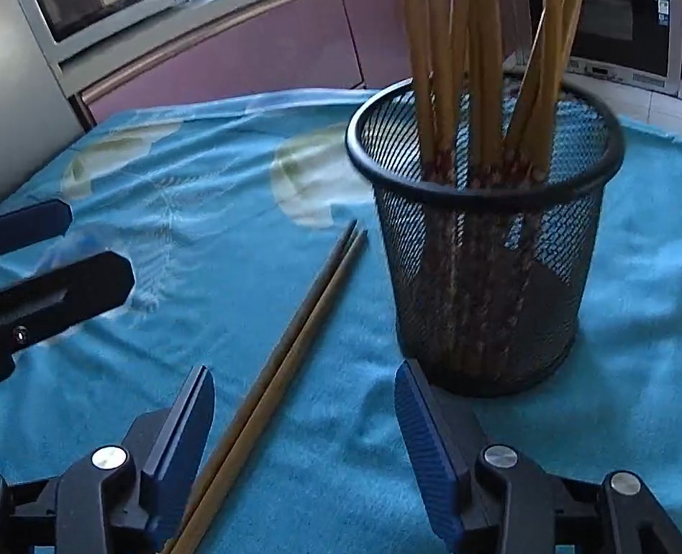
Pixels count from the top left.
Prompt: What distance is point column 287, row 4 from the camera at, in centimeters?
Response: Somewhere near 89.1 cm.

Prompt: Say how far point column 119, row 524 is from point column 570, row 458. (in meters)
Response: About 0.148 m, straight-line.

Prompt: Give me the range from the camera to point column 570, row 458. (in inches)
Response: That's 5.4 in.

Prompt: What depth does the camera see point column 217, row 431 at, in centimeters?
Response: Roughly 18.1 cm.

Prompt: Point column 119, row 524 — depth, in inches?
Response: 2.4 in, roughly.

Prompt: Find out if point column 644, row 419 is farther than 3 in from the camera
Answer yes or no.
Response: yes

